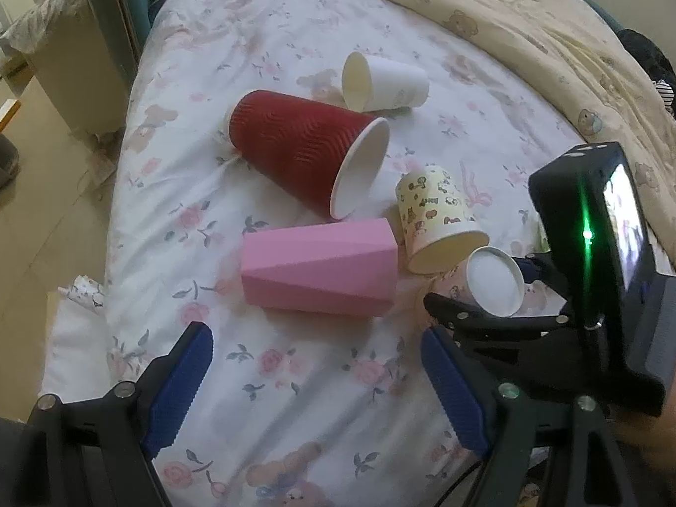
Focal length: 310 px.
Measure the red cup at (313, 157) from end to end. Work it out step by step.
True span ~ 13.3 cm
Edges: (228, 136), (376, 173)
Span in pixels = sqrt((376 - 228)**2 + (173 - 136)**2) = 153 px
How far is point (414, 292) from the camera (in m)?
0.236
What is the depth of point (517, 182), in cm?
30.3
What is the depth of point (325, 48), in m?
0.358
